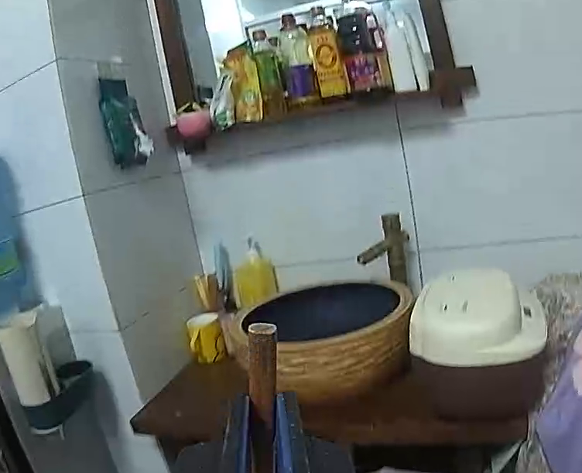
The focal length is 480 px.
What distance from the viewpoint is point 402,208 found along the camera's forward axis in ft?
3.734

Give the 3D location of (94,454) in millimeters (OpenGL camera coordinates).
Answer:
(-480, -530, -1009)

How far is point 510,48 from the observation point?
3.192 ft

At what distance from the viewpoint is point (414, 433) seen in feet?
2.403

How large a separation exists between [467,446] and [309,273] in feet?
2.089

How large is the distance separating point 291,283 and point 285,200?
0.221 m

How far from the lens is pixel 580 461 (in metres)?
0.598

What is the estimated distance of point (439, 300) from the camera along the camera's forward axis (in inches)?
30.12

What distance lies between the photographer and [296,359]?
81.2 cm

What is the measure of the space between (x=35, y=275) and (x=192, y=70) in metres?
0.666

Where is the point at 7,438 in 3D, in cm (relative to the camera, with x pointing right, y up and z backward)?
(-57.7, -40.1, -77.9)

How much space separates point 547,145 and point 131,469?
1300mm

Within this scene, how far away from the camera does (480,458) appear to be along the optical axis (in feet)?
2.378

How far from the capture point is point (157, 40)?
3.987 ft

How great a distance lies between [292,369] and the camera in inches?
32.21

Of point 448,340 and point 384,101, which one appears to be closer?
point 448,340

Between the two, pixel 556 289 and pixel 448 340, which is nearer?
pixel 448 340

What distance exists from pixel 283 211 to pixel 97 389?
64.3 centimetres

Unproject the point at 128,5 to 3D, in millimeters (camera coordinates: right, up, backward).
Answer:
(-418, 626, -1113)

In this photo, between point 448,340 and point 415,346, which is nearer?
point 448,340

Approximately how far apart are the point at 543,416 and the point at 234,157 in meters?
0.941

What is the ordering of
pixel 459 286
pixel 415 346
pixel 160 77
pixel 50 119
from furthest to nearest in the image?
pixel 160 77, pixel 50 119, pixel 459 286, pixel 415 346

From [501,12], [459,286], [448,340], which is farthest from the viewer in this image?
[501,12]
